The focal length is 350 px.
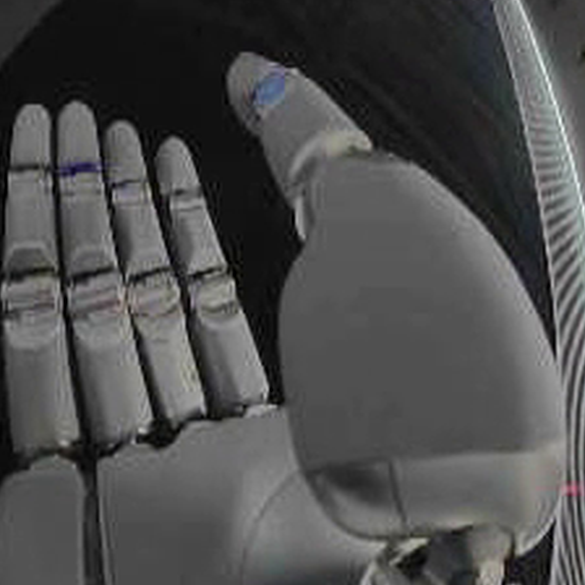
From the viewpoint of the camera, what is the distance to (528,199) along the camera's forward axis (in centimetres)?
138.6

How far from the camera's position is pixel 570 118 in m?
1.423

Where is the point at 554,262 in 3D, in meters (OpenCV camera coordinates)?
(1.185, -0.059, 1.345)

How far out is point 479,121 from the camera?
1.266 m

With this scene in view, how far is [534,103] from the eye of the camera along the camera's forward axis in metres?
1.612

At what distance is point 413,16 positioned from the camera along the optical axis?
1189 mm

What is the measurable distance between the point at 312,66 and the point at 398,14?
2.020ft

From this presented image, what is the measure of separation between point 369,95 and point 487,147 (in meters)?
0.667

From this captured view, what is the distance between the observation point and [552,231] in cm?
138.4

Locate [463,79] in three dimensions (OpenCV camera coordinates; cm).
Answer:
(74.8, -69.9, 128.5)

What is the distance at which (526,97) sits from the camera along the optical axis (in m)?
1.656

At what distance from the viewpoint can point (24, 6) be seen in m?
0.181

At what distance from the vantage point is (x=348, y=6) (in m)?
0.962

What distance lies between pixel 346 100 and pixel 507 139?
41.49 inches

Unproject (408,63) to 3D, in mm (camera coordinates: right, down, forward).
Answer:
(413, -616, 1065)
